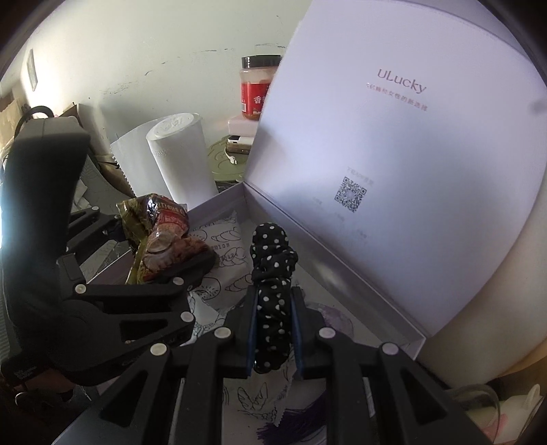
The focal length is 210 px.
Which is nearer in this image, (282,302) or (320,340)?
(320,340)

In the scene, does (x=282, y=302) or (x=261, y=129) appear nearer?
(x=282, y=302)

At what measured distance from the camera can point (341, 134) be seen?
0.430 feet

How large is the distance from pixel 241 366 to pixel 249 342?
0.039ft

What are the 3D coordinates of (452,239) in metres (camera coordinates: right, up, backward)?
(0.109, -0.001, -0.093)

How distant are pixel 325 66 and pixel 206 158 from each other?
0.150 meters

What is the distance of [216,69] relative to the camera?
29.8 cm

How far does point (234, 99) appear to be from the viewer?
0.342 meters

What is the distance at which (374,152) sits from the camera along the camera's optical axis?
0.389 ft

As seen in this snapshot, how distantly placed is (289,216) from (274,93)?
0.383 feet

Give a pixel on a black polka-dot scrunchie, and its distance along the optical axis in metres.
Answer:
(272, 270), 0.117 metres

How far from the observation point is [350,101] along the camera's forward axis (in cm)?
11.9

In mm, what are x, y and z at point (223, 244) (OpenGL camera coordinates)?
(-44, -6, -189)

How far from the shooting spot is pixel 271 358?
99mm

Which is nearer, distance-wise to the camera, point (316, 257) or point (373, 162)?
point (373, 162)

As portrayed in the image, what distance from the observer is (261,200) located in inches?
8.13

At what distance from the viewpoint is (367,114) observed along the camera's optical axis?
11.4 cm

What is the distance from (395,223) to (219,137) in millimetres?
421
